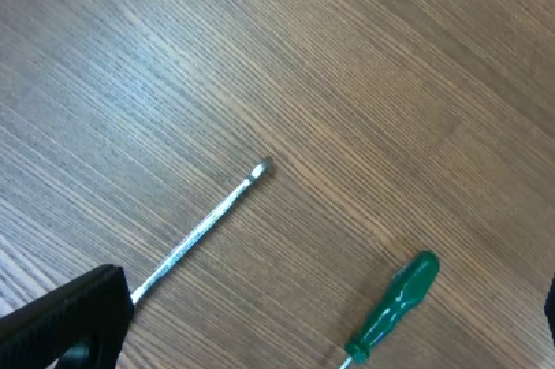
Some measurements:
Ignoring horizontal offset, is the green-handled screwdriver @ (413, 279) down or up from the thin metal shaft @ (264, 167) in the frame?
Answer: down
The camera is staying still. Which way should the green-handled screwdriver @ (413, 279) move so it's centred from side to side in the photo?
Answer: left
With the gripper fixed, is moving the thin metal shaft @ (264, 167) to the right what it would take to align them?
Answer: yes
